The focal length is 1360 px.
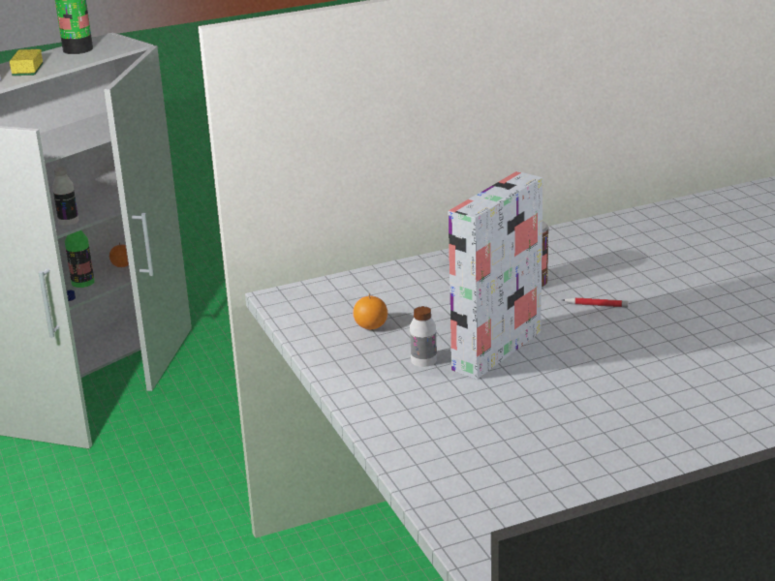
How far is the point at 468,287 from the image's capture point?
7.299 feet

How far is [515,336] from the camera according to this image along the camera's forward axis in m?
2.362

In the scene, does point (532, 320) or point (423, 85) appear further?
point (423, 85)

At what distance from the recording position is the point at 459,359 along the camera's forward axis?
2.303 meters

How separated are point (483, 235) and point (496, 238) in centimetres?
4.1

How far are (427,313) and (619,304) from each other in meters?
0.406

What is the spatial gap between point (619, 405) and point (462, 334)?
284mm

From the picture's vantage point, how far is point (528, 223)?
2.295 m

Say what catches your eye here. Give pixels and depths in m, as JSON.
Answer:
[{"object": "bottle", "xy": [422, 338], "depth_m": 2.314}, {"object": "box", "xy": [495, 272], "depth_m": 2.251}]

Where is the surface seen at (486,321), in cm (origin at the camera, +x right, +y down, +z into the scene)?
(16.6, 5.1, 227.0)

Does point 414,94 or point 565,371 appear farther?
point 414,94

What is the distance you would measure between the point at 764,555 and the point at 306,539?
4.362 feet

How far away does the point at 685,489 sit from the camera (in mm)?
1721

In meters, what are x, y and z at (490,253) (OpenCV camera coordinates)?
(0.169, -0.061, 2.223)

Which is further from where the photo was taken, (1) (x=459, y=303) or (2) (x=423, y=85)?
(2) (x=423, y=85)

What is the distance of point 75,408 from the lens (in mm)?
3260

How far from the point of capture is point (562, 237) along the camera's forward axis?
2777mm

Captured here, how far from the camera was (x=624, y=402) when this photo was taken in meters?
2.214
